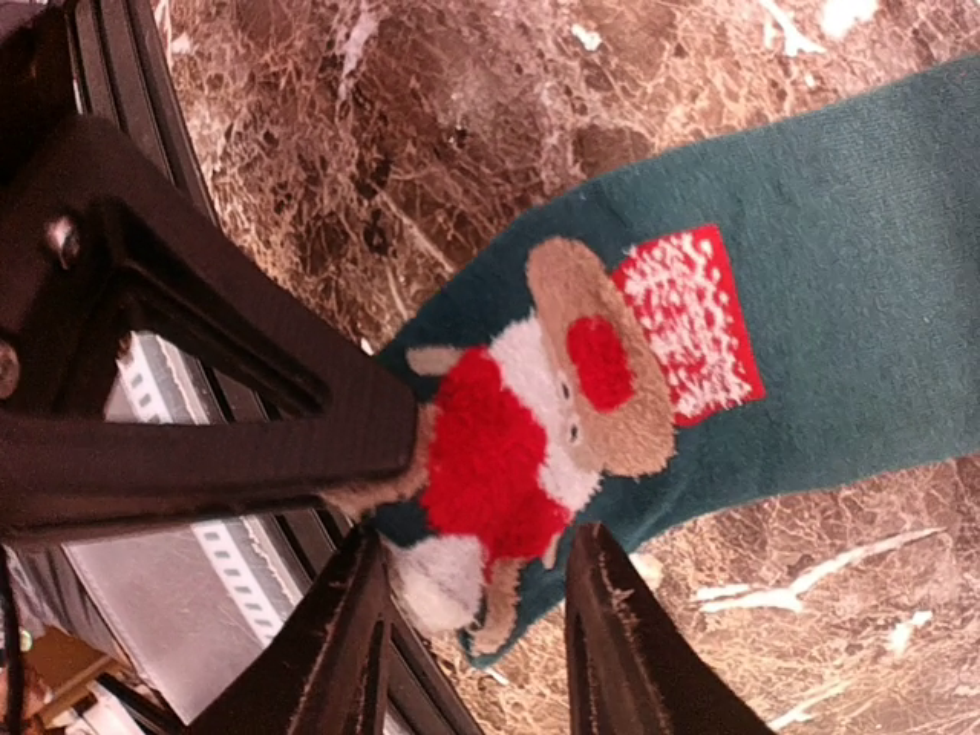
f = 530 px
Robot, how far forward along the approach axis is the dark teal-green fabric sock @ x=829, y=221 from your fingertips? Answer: Around 3.9 centimeters to go.
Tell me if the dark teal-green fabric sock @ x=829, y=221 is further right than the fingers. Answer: Yes.
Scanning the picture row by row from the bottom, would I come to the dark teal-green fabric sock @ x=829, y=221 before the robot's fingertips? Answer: No.
